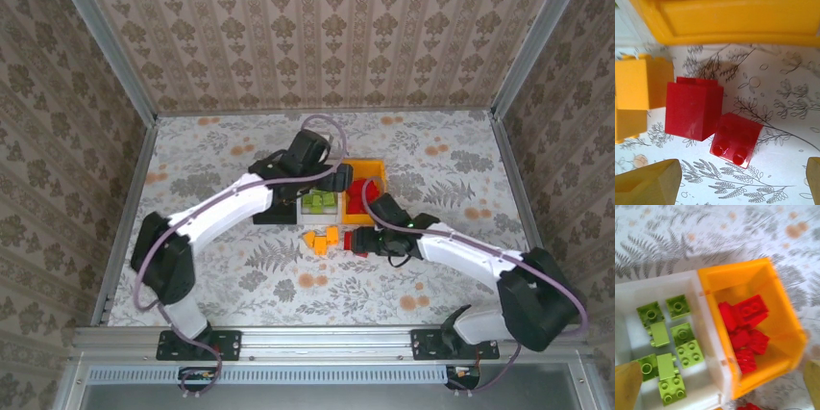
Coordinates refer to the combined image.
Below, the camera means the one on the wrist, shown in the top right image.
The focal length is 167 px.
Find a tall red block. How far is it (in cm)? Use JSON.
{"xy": [692, 110], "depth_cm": 11.4}
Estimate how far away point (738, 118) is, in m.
0.13
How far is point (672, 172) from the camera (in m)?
0.08
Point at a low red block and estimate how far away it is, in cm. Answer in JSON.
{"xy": [736, 137], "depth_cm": 12.0}
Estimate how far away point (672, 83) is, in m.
0.12
